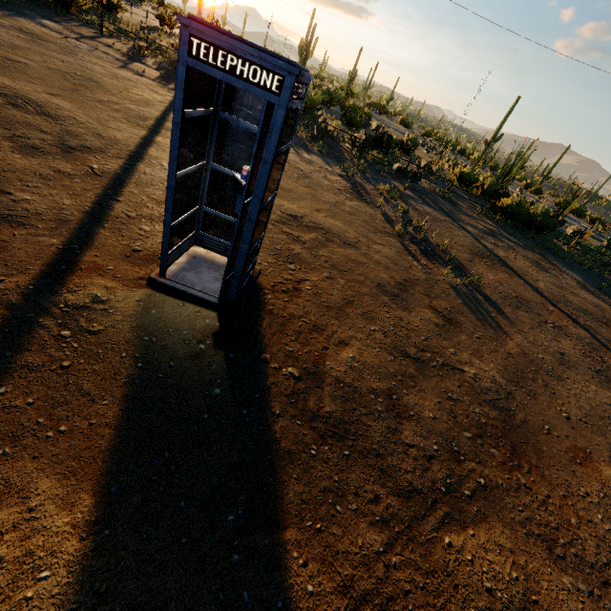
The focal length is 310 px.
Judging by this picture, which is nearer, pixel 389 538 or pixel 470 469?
pixel 389 538

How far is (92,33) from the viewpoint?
15594mm

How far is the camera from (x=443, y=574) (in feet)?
8.29

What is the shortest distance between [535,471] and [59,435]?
5078 mm

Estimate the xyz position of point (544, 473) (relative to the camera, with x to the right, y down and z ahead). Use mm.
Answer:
(3003, 2104, 3836)

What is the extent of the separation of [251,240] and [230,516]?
8.55ft

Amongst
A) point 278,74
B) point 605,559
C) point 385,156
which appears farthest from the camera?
point 385,156

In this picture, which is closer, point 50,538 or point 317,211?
point 50,538

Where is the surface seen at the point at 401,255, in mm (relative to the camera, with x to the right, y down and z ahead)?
(2489, -1300, 7926)

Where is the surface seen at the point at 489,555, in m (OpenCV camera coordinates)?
(1.67, 2.26, 2.77)

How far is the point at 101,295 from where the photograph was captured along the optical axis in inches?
136

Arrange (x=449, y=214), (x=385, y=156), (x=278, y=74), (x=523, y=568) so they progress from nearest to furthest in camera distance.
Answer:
(x=278, y=74) → (x=523, y=568) → (x=449, y=214) → (x=385, y=156)

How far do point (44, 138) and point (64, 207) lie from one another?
2549 mm

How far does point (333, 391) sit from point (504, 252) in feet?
39.8

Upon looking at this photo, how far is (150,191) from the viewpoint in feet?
18.7

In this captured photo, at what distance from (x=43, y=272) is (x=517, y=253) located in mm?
15335

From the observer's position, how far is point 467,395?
4465mm

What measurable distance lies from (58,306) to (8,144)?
4244 millimetres

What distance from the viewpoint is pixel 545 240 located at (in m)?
16.7

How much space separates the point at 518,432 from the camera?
4270mm

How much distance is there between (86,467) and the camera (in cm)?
225

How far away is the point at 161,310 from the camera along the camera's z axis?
363 cm

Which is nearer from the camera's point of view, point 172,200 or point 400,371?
point 172,200
